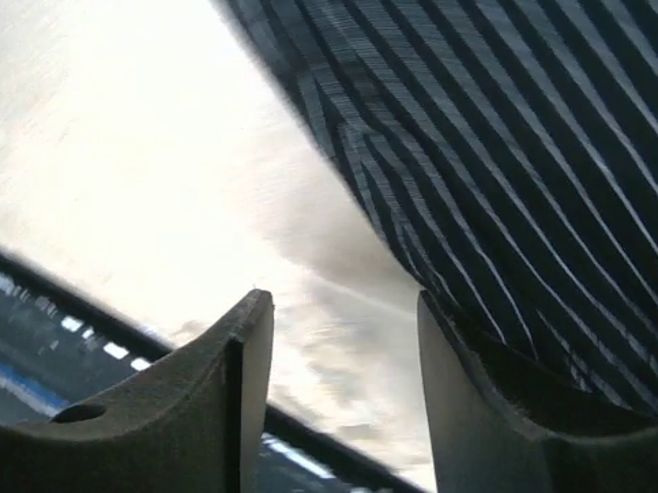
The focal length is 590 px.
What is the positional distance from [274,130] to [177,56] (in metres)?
0.029

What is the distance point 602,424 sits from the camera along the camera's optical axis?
0.065 metres

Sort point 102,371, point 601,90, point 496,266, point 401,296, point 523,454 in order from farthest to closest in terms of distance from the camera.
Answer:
point 102,371
point 401,296
point 496,266
point 601,90
point 523,454

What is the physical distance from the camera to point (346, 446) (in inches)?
7.98

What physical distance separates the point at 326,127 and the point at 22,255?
0.146 metres

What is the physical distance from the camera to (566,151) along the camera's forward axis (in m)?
0.112

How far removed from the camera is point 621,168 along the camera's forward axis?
109mm

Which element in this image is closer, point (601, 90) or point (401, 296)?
point (601, 90)

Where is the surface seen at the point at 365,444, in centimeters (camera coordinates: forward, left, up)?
(19.7, -1.2, -6.6)

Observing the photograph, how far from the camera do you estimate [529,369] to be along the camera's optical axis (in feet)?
0.309

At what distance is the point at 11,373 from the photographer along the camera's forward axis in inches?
10.77

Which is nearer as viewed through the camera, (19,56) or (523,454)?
(523,454)

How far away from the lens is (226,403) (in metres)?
0.115

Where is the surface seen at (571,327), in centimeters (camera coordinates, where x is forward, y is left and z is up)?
(13.3, -5.5, -1.8)

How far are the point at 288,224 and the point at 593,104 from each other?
8.1cm

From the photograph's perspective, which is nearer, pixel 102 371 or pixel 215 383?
pixel 215 383

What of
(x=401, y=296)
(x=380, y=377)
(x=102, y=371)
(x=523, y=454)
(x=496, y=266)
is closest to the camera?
(x=523, y=454)

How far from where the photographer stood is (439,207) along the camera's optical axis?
0.133 m

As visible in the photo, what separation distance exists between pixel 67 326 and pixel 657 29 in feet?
0.714

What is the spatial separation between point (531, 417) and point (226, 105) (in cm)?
10.3

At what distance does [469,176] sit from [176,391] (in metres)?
0.073

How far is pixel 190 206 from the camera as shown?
0.558 feet

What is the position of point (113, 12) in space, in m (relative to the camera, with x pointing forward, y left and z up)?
(0.144, 0.052, 0.057)
